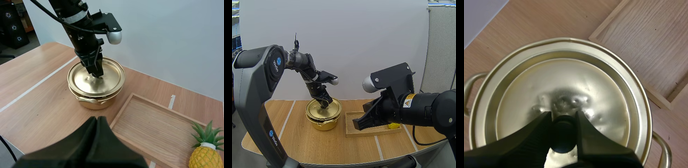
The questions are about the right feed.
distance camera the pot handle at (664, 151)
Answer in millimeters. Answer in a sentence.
Looking through the camera, the pot handle at (664, 151) is about 127 millimeters away.

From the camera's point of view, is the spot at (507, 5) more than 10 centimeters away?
Yep.

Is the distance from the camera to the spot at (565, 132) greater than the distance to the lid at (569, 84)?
Nope.

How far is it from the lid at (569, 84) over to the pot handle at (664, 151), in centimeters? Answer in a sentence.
The actual distance between the lid at (569, 84) and the pot handle at (664, 151) is close to 11.2 centimeters.

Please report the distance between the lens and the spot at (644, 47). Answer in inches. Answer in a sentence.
Along the camera's viewing axis, the spot at (644, 47) is 8.5 inches out.

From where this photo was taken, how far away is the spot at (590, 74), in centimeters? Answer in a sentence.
The distance between the lens and the spot at (590, 74) is 14.3 centimeters.

